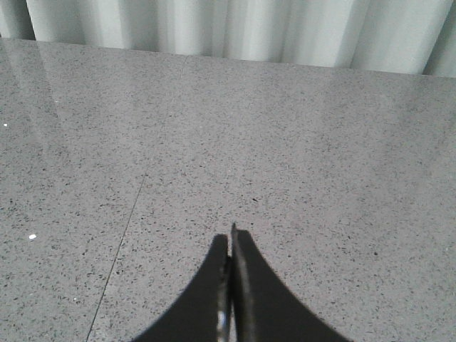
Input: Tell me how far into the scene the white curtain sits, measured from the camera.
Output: Somewhere near 61.8cm.
